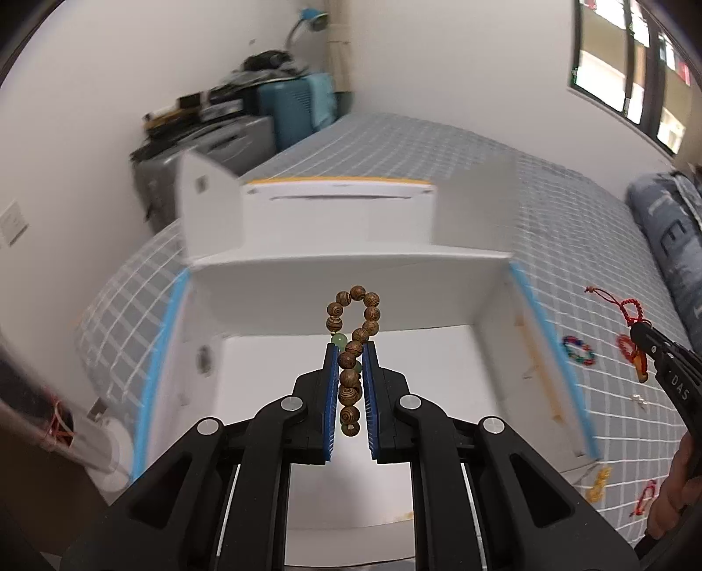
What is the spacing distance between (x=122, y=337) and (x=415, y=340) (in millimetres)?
417

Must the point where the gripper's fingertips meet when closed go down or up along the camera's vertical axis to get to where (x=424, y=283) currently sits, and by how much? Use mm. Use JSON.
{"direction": "up", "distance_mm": 40}

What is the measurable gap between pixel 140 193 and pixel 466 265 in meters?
0.92

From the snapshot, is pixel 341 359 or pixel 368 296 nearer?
pixel 341 359

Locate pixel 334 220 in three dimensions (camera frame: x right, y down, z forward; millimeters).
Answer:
(-24, -115, 451)

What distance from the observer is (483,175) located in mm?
302

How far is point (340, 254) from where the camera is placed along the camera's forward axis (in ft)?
0.78

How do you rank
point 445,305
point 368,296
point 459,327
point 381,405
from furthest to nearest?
point 459,327, point 445,305, point 368,296, point 381,405

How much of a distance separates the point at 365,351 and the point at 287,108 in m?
0.97

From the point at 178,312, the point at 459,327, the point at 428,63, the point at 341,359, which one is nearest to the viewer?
the point at 341,359

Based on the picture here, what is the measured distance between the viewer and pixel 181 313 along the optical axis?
7.98 inches

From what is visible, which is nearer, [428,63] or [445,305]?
[445,305]

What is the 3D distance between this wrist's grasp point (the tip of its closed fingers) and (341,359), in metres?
0.02

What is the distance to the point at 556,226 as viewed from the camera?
584 mm

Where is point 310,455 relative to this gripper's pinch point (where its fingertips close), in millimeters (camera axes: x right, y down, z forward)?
(-10, 10, -69)

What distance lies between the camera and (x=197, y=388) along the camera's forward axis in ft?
0.72

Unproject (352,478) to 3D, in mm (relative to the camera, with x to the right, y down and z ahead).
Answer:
(4, 181, 212)

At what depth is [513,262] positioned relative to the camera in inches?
9.93

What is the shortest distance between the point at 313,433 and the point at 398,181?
1.511 ft

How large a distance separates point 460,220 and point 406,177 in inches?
14.98

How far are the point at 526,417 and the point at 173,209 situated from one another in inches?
32.94

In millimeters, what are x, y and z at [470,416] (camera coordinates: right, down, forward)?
(135, 141, 253)

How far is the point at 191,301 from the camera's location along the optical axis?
22.4 cm

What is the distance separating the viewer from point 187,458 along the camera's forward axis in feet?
0.16

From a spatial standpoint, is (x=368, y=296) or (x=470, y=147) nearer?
(x=368, y=296)

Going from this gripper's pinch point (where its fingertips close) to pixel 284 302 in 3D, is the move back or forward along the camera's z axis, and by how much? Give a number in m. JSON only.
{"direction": "forward", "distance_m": 0.143}

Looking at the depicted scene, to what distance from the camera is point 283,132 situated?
83.0 centimetres
